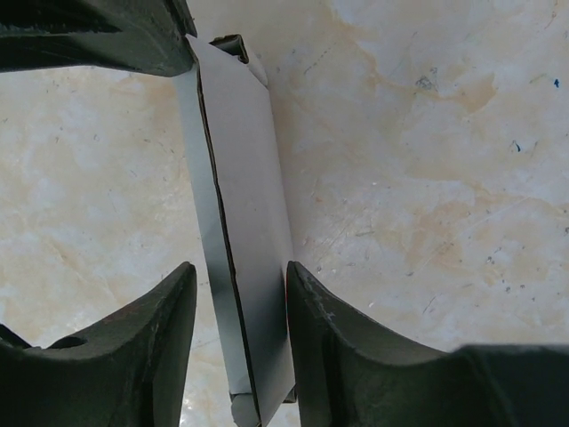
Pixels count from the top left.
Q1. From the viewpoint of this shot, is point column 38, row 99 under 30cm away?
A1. Yes.

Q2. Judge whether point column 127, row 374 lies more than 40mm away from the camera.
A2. Yes.

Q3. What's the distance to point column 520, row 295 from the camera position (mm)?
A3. 224

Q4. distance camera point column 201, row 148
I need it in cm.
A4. 11

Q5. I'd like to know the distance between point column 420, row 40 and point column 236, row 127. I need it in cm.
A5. 12

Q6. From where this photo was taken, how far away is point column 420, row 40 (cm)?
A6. 20

